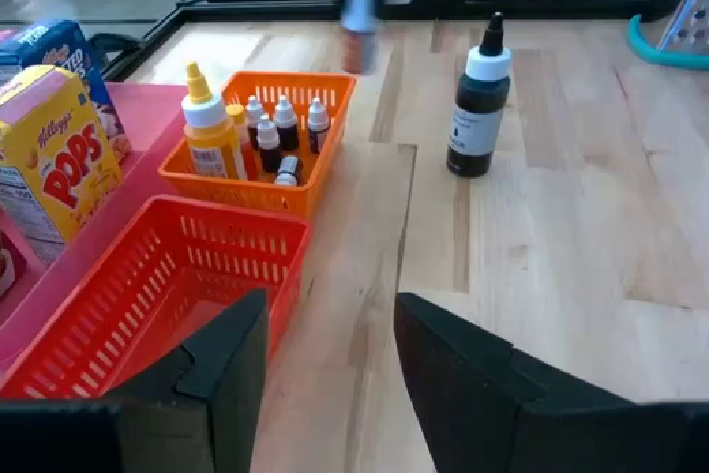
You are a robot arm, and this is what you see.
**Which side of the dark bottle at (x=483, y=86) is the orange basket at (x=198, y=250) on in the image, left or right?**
left

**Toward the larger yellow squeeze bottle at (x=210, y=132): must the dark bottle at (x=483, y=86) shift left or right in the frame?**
left

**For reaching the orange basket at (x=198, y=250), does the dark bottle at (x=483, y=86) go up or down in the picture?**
down

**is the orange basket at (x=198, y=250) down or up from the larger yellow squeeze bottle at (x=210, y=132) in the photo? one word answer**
down

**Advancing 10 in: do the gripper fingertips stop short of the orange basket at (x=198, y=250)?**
no

